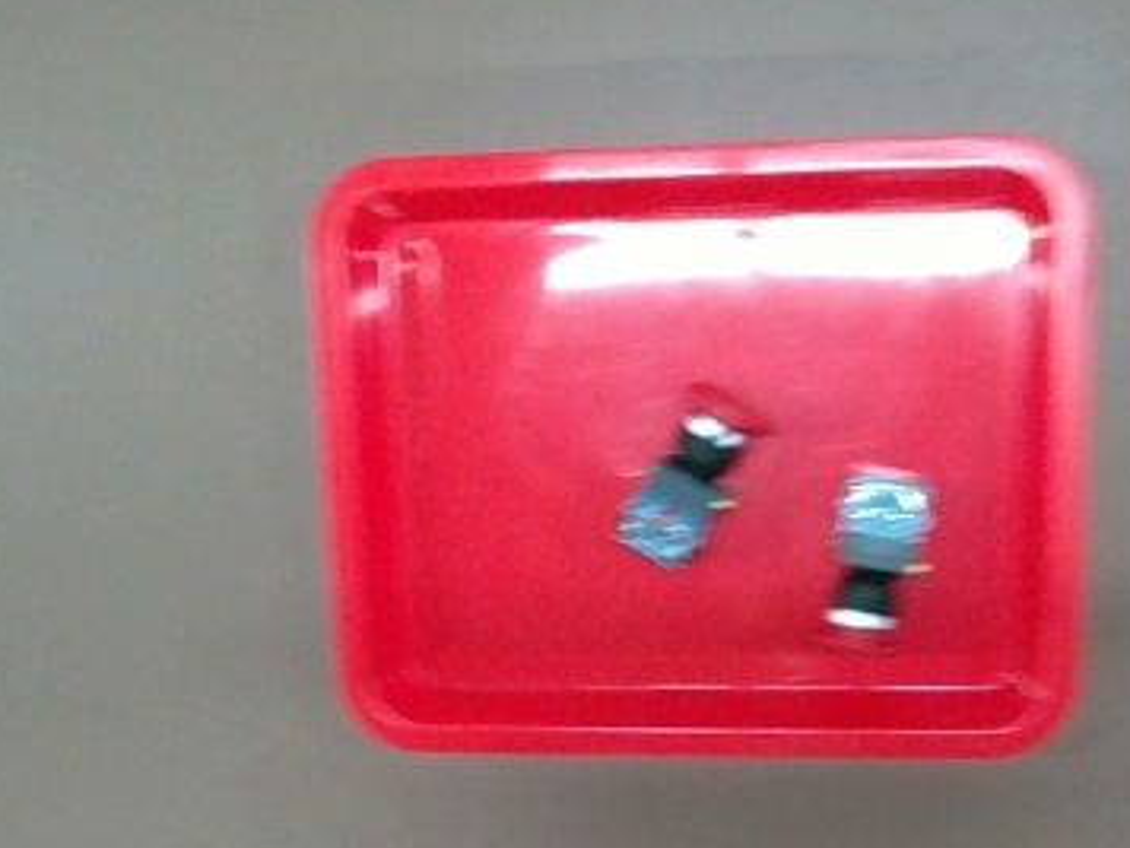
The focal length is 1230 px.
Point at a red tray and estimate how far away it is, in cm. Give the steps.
Position in the image: (525, 312)
Endpoints: (325, 446), (1087, 446)
Size in the image = 1087 - 325 = 762 px
Physical size ≈ 33.3 cm
Depth = focal length * physical size / size in the image = 1230 * 33.3 / 762 = 53.8 cm
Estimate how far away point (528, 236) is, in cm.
55.5
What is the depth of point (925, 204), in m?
0.54
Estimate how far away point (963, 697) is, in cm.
56.3
